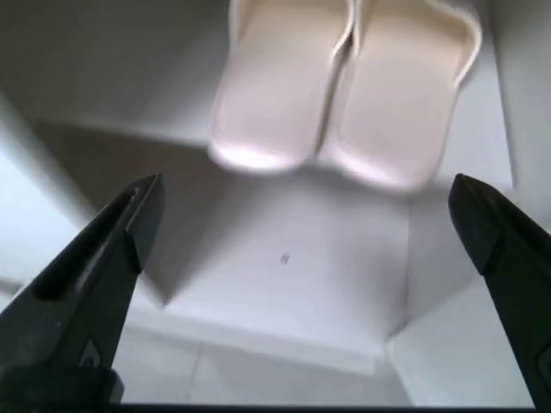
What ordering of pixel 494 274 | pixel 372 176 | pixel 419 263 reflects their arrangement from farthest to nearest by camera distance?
1. pixel 419 263
2. pixel 372 176
3. pixel 494 274

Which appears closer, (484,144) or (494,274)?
(494,274)

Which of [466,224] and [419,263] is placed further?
[419,263]

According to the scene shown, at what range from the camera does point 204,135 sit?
24.9 cm

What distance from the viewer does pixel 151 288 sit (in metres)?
0.418

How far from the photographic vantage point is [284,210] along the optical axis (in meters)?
0.477

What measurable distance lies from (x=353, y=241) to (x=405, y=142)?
23.7cm

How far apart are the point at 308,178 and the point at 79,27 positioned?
0.966 ft

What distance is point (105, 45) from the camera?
293 mm

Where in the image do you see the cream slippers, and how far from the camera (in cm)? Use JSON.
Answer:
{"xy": [345, 82], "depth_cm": 25.6}

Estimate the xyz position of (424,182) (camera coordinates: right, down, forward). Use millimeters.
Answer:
(88, -14, 226)

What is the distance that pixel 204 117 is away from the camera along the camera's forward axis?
254 millimetres

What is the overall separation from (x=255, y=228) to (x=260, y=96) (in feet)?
0.810

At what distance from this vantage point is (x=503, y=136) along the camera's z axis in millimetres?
247

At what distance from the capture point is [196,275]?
44.6 cm

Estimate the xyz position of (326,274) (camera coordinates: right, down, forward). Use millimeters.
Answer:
(59, 78, 442)

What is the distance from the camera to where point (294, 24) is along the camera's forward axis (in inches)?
10.61

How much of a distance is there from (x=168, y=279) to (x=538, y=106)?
38.3 cm
